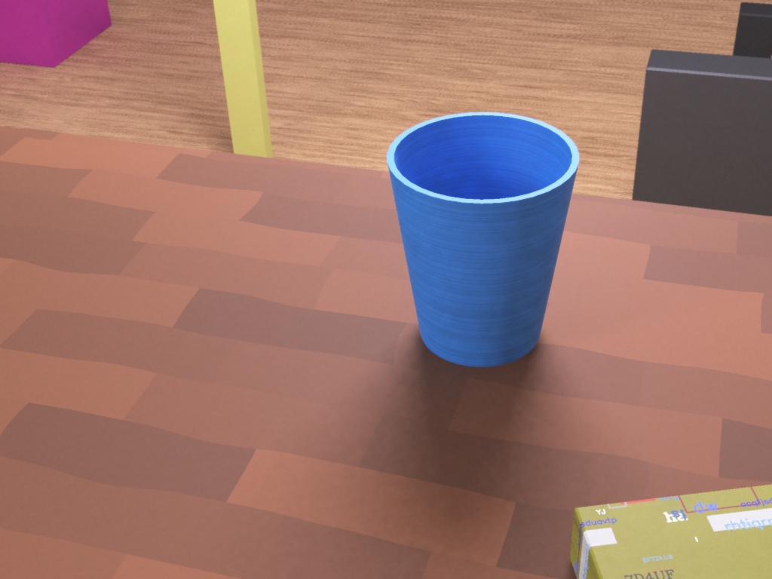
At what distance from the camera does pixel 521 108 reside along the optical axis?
9.286 ft

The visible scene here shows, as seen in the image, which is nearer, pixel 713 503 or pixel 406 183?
pixel 713 503

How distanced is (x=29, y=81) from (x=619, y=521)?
3.019 meters

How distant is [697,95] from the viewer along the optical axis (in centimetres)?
208.6

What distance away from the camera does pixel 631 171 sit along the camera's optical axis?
8.313 feet

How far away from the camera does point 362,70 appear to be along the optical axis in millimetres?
3075

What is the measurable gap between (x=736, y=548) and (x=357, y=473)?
0.155 metres

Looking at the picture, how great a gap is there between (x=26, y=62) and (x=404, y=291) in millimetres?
2935

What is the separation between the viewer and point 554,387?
488 mm

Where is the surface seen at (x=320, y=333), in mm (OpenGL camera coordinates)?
(-33, -22, -528)

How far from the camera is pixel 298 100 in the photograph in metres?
2.926

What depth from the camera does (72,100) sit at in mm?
2984

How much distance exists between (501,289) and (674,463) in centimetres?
10.3

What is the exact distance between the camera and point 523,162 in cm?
50.5

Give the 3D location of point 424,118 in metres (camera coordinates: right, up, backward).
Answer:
(0.102, 0.448, -2.805)

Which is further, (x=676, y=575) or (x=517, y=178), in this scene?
(x=517, y=178)

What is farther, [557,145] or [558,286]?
[558,286]

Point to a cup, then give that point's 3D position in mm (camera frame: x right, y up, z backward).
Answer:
(482, 243), at (41, 19, -451)
